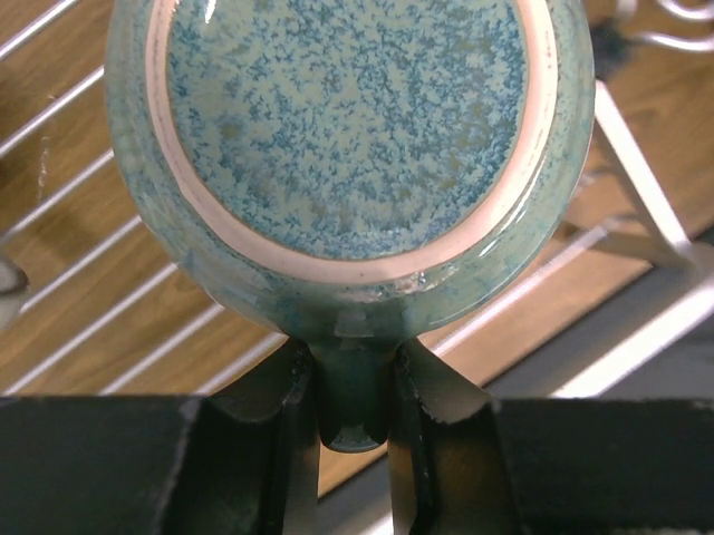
Q1. How far into the scene is the surface at column 164, row 193, counting from the camera?
[A] 3.2 centimeters
[B] 6.8 centimeters
A1. [B]

Q2. What's the distance to the surface at column 570, row 40 from the camera position?
[A] 11.6 centimeters
[B] 19.0 centimeters
[C] 7.1 centimeters
A2. [C]

Q3. Of the surface at column 464, row 301 and the surface at column 524, row 367, which sits deeper in the scene?
[A] the surface at column 524, row 367
[B] the surface at column 464, row 301
A3. [A]

Q4. What's the difference between how far the surface at column 706, row 318 is and how far the surface at column 566, row 147 is from the camera?
[A] 17.5 centimeters
[B] 36.2 centimeters
A4. [A]

Q5. Tell me the distance from the camera to the surface at column 210, row 232.
[A] 6.8 centimeters
[B] 13.8 centimeters
A5. [A]

Q6. How far do you reckon the surface at column 566, row 147 is from the surface at column 524, row 367?
[A] 32.2 centimeters
[B] 19.6 centimeters
A6. [B]

Q7. I'm wondering how far the surface at column 706, row 318 is from the surface at column 570, row 40.
[A] 8.2 centimeters
[B] 25.4 centimeters
[C] 14.4 centimeters
A7. [B]

